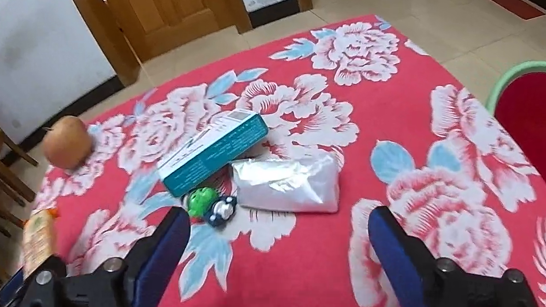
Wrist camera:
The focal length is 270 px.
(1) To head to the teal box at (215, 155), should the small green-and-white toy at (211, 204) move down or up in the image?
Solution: up
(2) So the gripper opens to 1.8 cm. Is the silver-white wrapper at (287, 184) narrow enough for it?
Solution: no
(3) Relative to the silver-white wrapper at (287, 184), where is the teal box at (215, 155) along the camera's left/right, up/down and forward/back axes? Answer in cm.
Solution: left by 5.1 cm, up by 1.6 cm, forward by 2.6 cm
